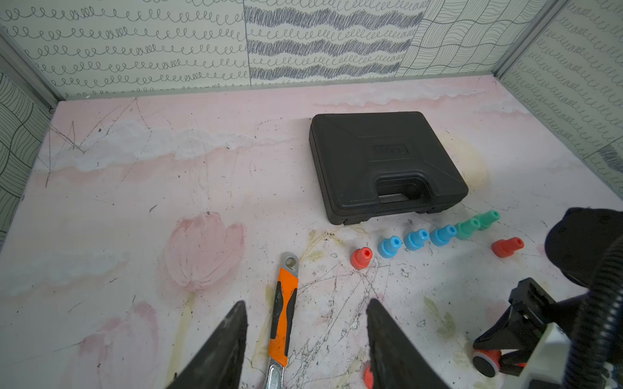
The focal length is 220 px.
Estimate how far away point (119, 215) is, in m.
0.324
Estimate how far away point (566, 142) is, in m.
0.617
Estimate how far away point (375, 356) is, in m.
0.085
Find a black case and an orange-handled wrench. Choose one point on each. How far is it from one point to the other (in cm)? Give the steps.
Black case: pixel (380, 161), depth ≈ 35.4 cm
Orange-handled wrench: pixel (284, 320), depth ≈ 27.2 cm
Difference in the image plane ≈ 24.4 cm
Depth difference = 35.4 - 27.2 = 8.2 cm
Distance = sqrt(difference in the image plane^2 + depth difference^2) = sqrt(24.4^2 + 8.2^2) = 25.7 cm
